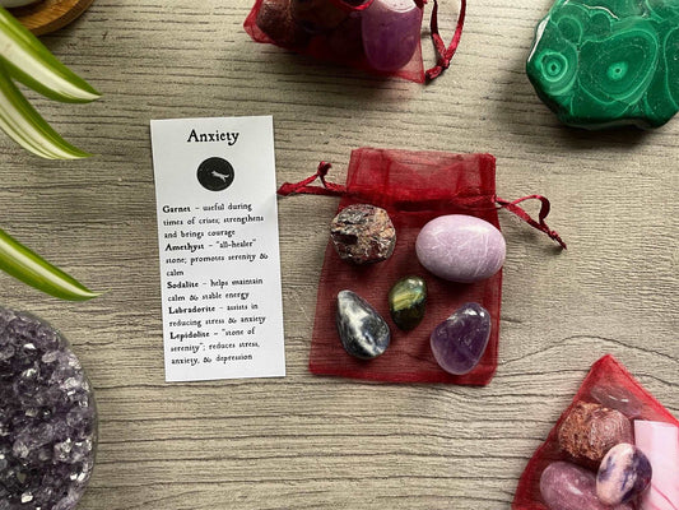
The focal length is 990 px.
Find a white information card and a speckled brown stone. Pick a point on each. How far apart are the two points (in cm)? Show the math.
White information card: at (219, 249), depth: about 39.1 cm
Speckled brown stone: at (593, 432), depth: about 37.1 cm
Difference in the image plane: about 15.8 cm
Depth difference = 39.1 - 37.1 = 2.0 cm
Straight-line distance = sqrt(difference in the image plane^2 + depth difference^2) = sqrt(15.8^2 + 2.0^2) = 15.9 cm
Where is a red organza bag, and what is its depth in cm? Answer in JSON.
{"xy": [409, 212], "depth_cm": 39.1}
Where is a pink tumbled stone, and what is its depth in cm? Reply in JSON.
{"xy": [460, 247], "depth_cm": 37.4}
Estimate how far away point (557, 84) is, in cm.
38.2
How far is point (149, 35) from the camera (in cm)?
39.0
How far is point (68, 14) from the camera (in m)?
0.378
